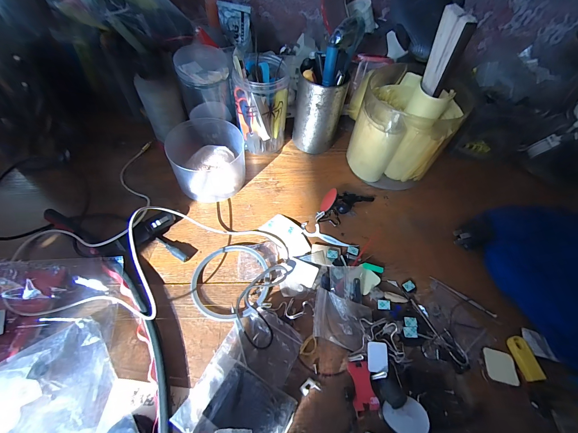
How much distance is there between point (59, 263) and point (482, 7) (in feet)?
2.278

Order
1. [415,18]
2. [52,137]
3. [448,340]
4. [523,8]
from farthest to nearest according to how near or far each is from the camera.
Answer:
1. [523,8]
2. [52,137]
3. [415,18]
4. [448,340]

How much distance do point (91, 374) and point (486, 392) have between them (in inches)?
14.23

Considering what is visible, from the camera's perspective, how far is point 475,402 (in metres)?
0.258

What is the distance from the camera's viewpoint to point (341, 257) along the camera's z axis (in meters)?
0.330

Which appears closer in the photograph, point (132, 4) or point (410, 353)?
point (410, 353)

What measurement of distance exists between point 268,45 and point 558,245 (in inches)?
19.20

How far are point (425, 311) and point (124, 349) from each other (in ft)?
0.998

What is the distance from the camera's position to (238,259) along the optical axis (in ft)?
1.068

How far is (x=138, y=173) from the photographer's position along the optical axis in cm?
39.0

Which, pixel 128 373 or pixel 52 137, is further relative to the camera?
pixel 52 137

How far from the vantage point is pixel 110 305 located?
0.916ft

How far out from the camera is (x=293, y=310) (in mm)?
294

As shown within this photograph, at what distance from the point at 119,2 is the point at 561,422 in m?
0.603

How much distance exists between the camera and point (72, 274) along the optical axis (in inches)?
11.03

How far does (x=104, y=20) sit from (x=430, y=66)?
37.2cm

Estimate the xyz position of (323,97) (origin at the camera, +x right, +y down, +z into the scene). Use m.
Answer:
(0.044, -0.153, 0.357)

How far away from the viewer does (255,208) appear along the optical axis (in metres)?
0.371

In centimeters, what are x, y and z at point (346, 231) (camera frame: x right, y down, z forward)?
(7.5, 1.9, 35.8)

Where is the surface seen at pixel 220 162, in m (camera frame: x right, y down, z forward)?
(-0.091, -0.071, 0.365)

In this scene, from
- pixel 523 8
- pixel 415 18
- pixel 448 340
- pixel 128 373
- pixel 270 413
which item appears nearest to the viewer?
pixel 270 413

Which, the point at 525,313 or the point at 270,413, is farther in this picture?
the point at 525,313

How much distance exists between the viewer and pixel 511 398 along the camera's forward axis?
260 mm
